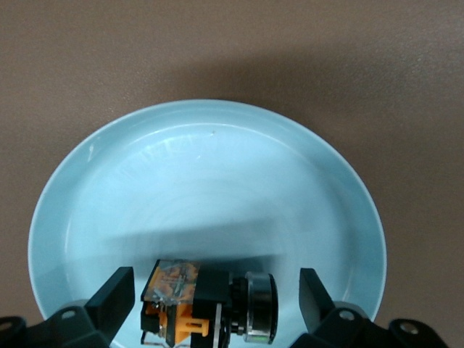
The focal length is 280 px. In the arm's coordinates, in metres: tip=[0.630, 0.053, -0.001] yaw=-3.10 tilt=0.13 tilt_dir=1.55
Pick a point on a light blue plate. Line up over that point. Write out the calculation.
Light blue plate: at (225, 184)
Spot straight below the gripper: (216, 283)
Offset right in the picture ≈ 0.007 m
Offset up in the picture ≈ 0.061 m
Picture right, in the arm's axes = (cos(yaw), sin(yaw)) = (cos(-3.10), sin(-3.10)) = (-0.999, -0.042)
Picture up, in the arm's axes = (-sin(yaw), cos(yaw)) = (0.042, -0.999)
Move = offset right × picture right + offset up × picture up = 0.007 × (-0.999, -0.042) + 0.061 × (0.042, -0.999) = (-0.004, -0.061) m
Target = tip + move = (0.630, 0.053) + (-0.004, -0.061) = (0.626, -0.008) m
Distance to move = √((-0.004)² + (-0.061)²) = 0.061 m
Lined up to begin with (within 0.02 m)? 0.061 ≥ 0.02, so no
